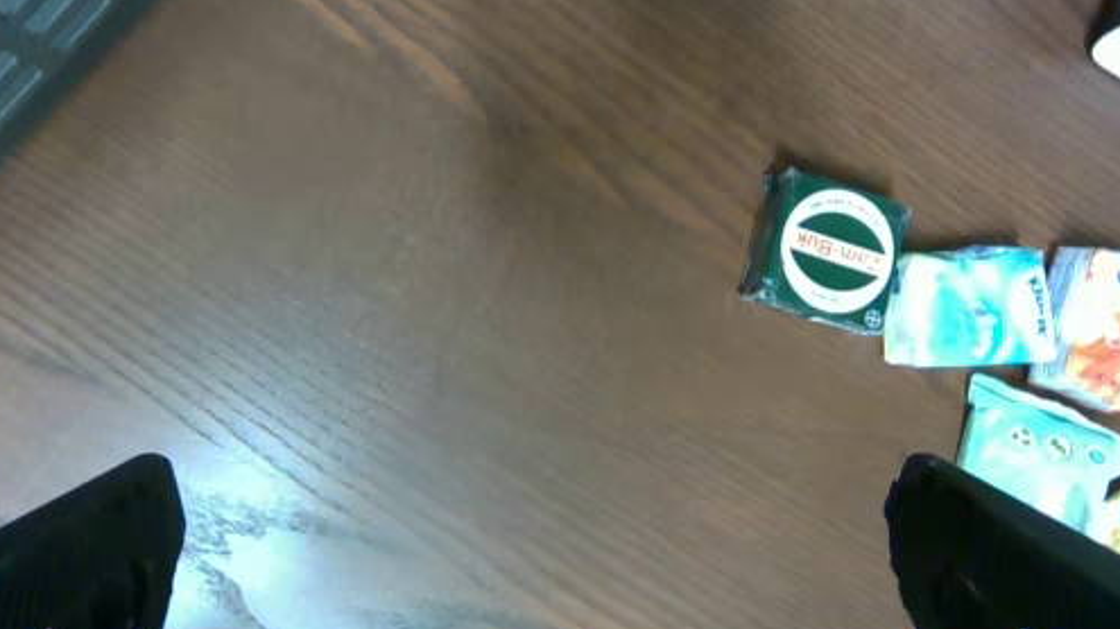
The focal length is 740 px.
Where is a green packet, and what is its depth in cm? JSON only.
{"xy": [826, 238], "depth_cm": 33.1}
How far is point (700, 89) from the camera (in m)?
0.35
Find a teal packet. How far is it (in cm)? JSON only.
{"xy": [1037, 451], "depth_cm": 34.5}
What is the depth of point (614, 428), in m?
0.34
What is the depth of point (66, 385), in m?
0.30
